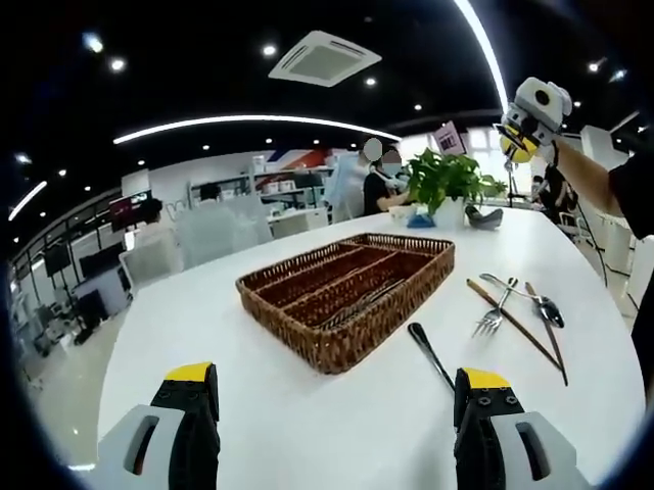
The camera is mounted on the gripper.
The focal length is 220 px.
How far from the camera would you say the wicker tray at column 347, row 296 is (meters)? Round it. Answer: 0.3
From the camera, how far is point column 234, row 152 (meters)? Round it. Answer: 4.3
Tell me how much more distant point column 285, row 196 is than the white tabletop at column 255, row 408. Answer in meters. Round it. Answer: 4.7
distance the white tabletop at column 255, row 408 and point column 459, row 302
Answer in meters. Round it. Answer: 0.3
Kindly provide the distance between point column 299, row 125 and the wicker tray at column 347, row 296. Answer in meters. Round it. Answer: 5.1
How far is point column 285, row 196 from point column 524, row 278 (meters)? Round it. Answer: 5.2
